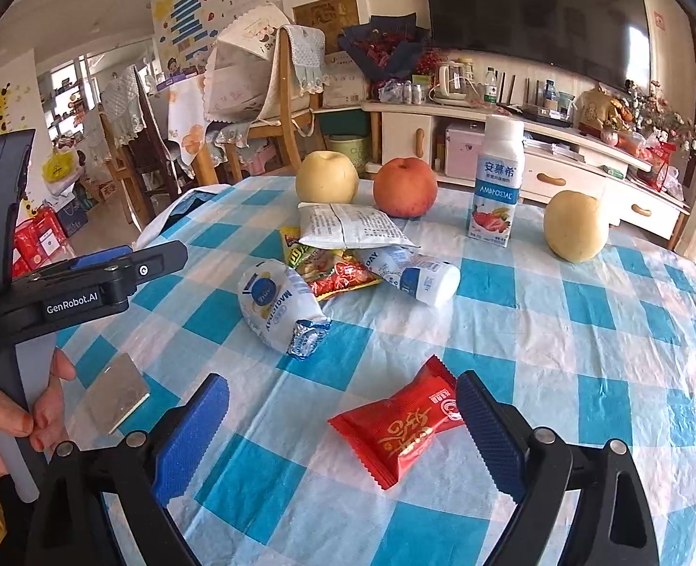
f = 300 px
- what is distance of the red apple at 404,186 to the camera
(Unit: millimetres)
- 310 millimetres
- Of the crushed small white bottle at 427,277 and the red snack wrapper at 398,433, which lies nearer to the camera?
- The red snack wrapper
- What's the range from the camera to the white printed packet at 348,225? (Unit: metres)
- 0.247 metres
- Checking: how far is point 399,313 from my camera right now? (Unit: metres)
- 0.230 metres
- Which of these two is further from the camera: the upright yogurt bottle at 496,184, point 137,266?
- The upright yogurt bottle at 496,184
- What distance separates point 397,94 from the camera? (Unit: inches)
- 44.3 inches
